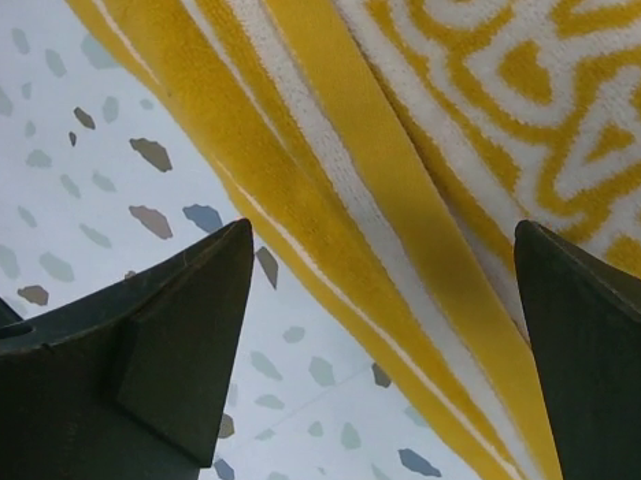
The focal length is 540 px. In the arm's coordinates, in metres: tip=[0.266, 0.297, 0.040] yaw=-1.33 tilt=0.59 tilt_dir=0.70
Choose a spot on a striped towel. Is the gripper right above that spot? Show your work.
Striped towel: pixel (423, 41)
Going straight down, the gripper lands at: (395, 215)
Offset right in the image ≈ 0.006 m
Offset up in the image ≈ 0.051 m
Image right, in the arm's axes = (cos(yaw), sin(yaw)) = (cos(-1.33), sin(-1.33)) = (0.238, -0.971)
Image up, in the arm's axes = (-sin(yaw), cos(yaw)) = (0.971, 0.238)
Move = offset right * image right + offset up * image up = 0.006 * (0.238, -0.971) + 0.051 * (0.971, 0.238) = (0.051, 0.006) m
Goal = tip + move = (0.266, 0.297) + (0.051, 0.006) = (0.317, 0.303) m
Length of the move = sqrt(0.051^2 + 0.006^2) = 0.051 m
Lined up (within 0.02 m)? 0.051 >= 0.02, so no
